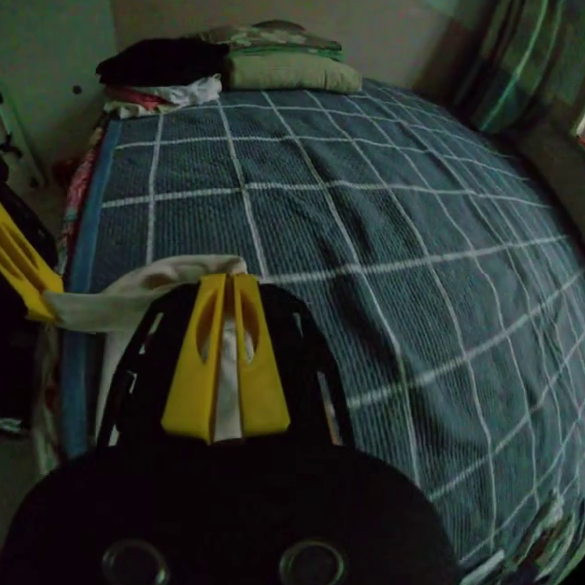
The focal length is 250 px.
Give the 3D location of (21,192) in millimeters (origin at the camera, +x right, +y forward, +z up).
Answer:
(-1764, 941, 672)

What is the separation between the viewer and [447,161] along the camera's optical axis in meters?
0.75

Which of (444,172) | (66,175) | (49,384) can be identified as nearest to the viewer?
(49,384)

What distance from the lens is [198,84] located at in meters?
0.54

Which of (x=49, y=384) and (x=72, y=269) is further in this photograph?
(x=72, y=269)

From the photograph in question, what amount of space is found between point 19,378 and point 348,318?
54.7cm

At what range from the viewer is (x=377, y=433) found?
32.6 cm

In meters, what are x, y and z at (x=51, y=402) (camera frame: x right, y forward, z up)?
(-0.327, 0.227, -0.165)

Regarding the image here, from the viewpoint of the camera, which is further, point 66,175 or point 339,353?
point 66,175

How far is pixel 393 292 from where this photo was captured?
0.44m

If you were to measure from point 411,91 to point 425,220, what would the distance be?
1316 mm

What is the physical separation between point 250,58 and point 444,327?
3.070ft

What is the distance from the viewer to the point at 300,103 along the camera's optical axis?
70.7 centimetres

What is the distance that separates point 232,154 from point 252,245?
256mm

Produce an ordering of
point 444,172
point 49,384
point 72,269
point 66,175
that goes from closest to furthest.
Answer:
point 49,384
point 72,269
point 444,172
point 66,175

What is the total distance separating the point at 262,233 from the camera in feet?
1.37

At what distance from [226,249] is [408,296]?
327 millimetres

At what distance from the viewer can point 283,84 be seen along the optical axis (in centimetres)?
71.2

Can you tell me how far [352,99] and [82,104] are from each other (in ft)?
4.37

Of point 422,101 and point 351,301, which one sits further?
point 422,101

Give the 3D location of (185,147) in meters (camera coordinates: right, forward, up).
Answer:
(-0.229, 0.477, 0.331)

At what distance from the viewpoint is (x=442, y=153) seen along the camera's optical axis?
2.553 ft

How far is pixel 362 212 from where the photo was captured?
1.615 ft
